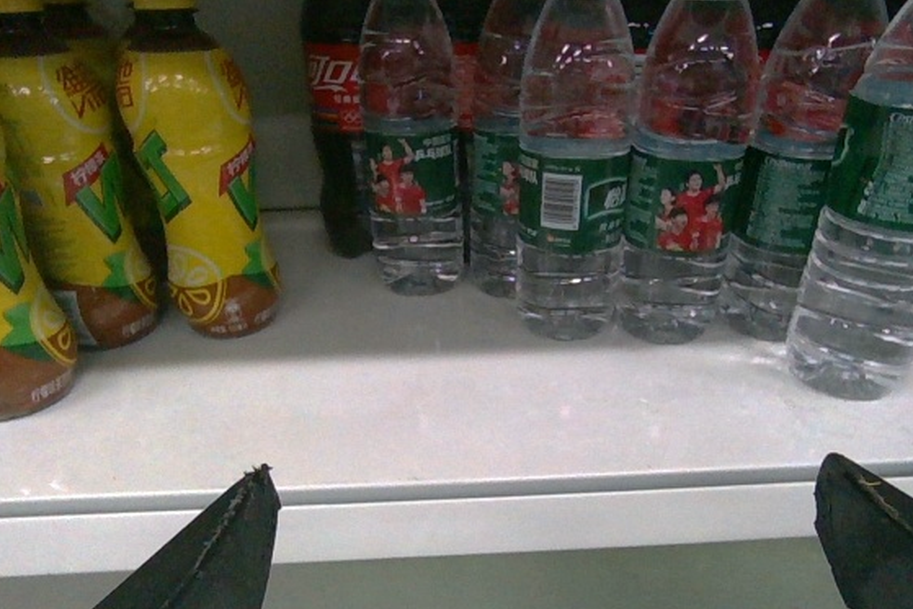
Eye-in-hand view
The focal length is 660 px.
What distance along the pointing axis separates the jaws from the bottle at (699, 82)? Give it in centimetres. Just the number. 27.7
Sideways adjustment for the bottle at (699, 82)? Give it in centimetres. right by 10.1
